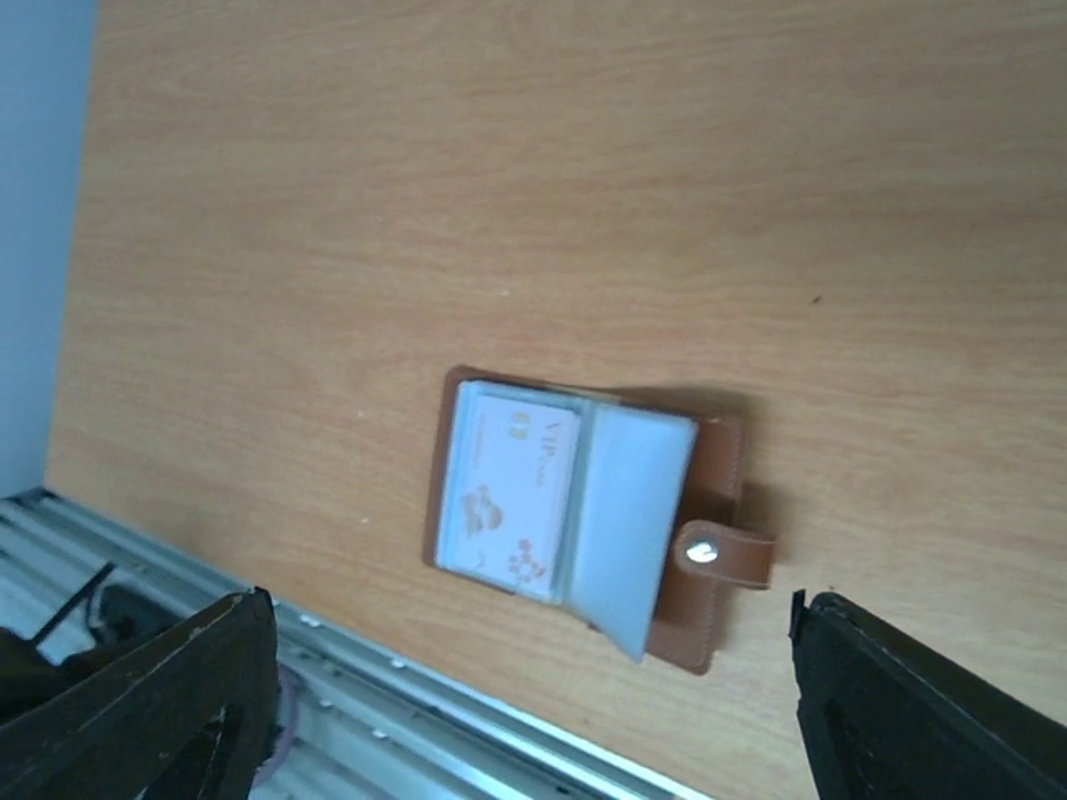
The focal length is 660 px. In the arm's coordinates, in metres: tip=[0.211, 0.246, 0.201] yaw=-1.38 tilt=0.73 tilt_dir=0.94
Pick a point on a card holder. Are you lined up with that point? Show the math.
Card holder: at (651, 545)
Where the gripper would land if it went straight down: (788, 506)
Gap right in the picture ≈ -0.043 m
Gap up in the picture ≈ -0.014 m
Picture right, in the arm's axes = (cos(yaw), sin(yaw)) = (cos(-1.38), sin(-1.38)) = (0.190, -0.982)
Picture up, in the arm's axes = (-sin(yaw), cos(yaw)) = (0.982, 0.190)
Move = gap right * picture right + gap up * picture up = -0.043 * (0.190, -0.982) + (-0.014) * (0.982, 0.190) = (-0.022, 0.040) m
Goal = tip + move = (0.211, 0.246) + (-0.022, 0.040) = (0.189, 0.286) m
Distance to move = sqrt((-0.022)^2 + 0.040^2) = 0.046 m
Lined up (within 0.02 m)? 0.046 >= 0.02, so no
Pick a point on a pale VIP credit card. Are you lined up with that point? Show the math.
Pale VIP credit card: at (512, 467)
Where the gripper would land if it went straight down: (788, 506)
Gap right in the picture ≈ -0.121 m
Gap up in the picture ≈ 0.013 m
Picture right, in the arm's axes = (cos(yaw), sin(yaw)) = (cos(-1.38), sin(-1.38)) = (0.190, -0.982)
Picture up, in the arm's axes = (-sin(yaw), cos(yaw)) = (0.982, 0.190)
Move = gap right * picture right + gap up * picture up = -0.121 * (0.190, -0.982) + 0.013 * (0.982, 0.190) = (-0.010, 0.121) m
Goal = tip + move = (0.211, 0.246) + (-0.010, 0.121) = (0.201, 0.367) m
Distance to move = sqrt((-0.010)^2 + 0.121^2) = 0.121 m
Lined up (within 0.02 m)? 0.121 >= 0.02, so no
